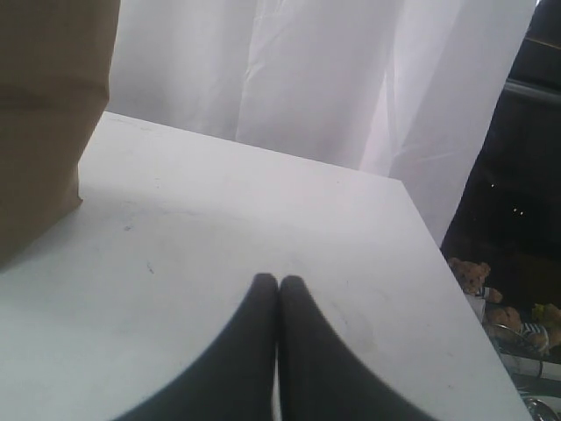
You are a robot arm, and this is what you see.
[request] Find the depth of the spot at pixel column 107, row 402. In millimeters, please. A rough figure will do.
[reply] 280 millimeters.
[request] When you look at this picture and think about how far things are from the camera, which would you say is nearer, the spot at pixel column 196, row 257 or the spot at pixel column 251, row 146?
[reply] The spot at pixel column 196, row 257.
[request] The spot at pixel column 559, row 37 or the spot at pixel column 372, row 54, farther from camera?
[reply] The spot at pixel column 559, row 37.
[request] What's the spatial distance between the spot at pixel column 559, row 37 and the spot at pixel column 372, row 54? In millimeters, please. A rough figure will do.
[reply] 723 millimeters.
[request] between the spot at pixel column 277, row 100 and the spot at pixel column 401, row 277 which is further from camera
[reply] The spot at pixel column 277, row 100.
[request] Distance between the spot at pixel column 277, row 100 and the spot at pixel column 401, row 277 please
In millimeters, please. A rough figure will do.
[reply] 390 millimeters.
